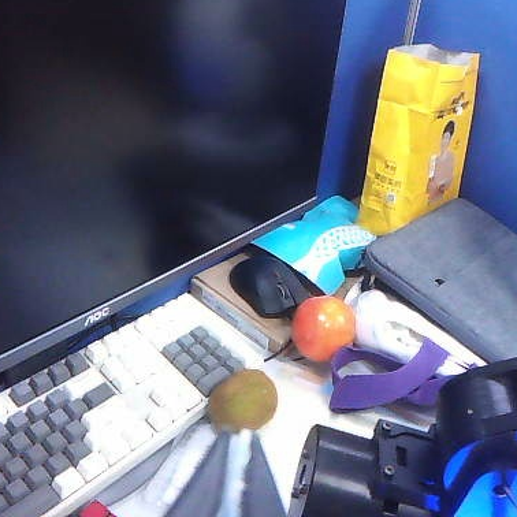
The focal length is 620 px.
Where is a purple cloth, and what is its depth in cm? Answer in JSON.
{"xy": [413, 380], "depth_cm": 65.2}
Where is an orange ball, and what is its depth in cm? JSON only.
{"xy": [322, 319], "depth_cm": 71.2}
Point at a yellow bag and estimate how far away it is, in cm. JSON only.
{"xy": [428, 82], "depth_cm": 84.1}
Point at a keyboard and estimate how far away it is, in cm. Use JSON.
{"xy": [33, 452], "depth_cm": 55.5}
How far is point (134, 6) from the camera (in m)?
0.43
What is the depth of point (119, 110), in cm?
45.2
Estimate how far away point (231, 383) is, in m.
0.63
